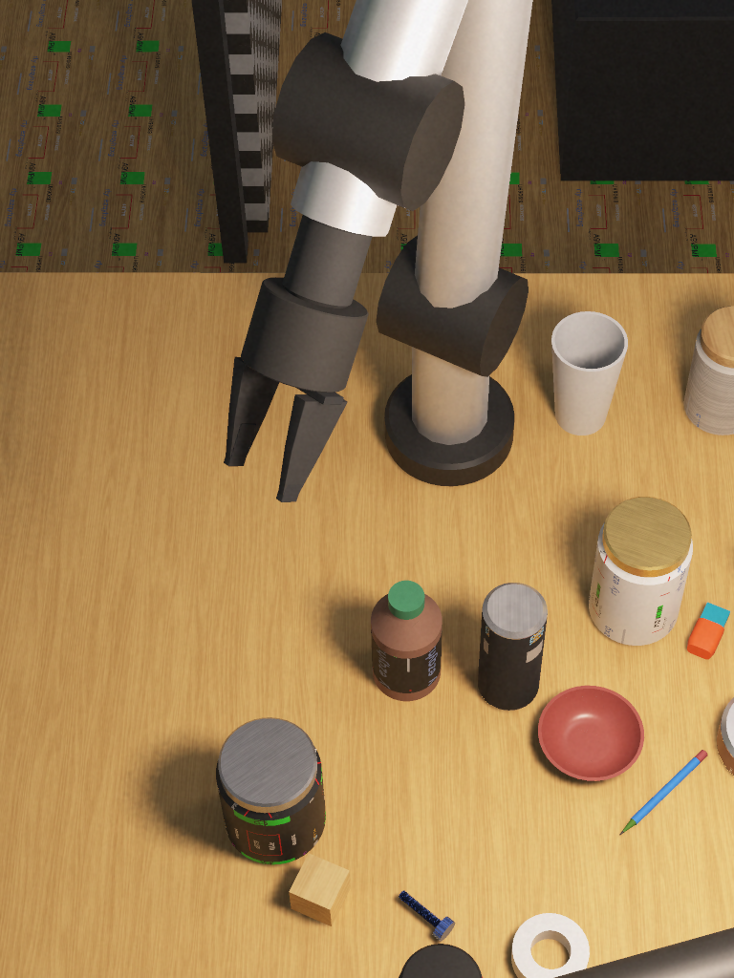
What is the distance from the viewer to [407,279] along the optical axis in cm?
163.3

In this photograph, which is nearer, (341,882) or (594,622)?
(341,882)

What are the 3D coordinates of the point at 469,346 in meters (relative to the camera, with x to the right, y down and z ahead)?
(0.086, -0.120, 1.623)

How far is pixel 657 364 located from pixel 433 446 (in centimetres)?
25.1

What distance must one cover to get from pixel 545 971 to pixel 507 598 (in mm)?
296

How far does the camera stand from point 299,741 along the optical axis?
60.14 inches

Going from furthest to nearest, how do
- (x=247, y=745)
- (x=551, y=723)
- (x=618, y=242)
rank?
(x=618, y=242) > (x=551, y=723) > (x=247, y=745)

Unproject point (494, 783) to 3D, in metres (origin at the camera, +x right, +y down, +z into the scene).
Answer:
(0.107, 0.248, 1.628)

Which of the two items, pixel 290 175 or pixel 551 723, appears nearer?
pixel 551 723

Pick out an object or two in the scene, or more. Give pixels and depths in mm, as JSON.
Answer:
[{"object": "jar", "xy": [640, 570], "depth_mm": 1595}]

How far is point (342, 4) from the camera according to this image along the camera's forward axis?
11.484 feet

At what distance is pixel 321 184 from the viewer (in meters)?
1.310

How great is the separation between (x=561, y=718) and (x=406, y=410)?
0.335 meters

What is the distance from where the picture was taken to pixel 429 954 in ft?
4.599

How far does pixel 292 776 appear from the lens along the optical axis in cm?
151.1

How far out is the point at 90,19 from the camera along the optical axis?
3491mm

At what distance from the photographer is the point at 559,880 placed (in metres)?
1.579

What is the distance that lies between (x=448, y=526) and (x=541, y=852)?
0.327 m
